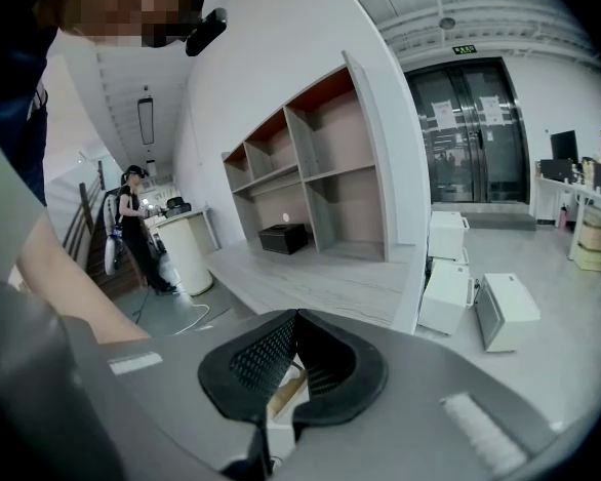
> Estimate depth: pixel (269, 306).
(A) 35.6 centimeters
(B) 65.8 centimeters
(A) 35.6 centimeters
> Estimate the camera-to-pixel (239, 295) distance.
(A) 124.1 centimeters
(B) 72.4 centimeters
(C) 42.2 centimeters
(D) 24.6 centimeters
(C) 42.2 centimeters
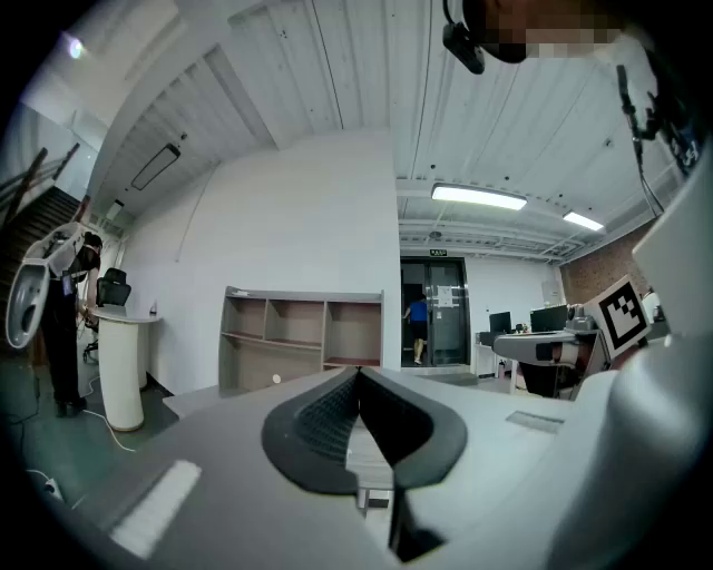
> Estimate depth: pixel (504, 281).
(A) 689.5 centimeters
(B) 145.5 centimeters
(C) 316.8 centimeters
(C) 316.8 centimeters
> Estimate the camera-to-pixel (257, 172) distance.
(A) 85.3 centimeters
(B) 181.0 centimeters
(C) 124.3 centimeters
(C) 124.3 centimeters
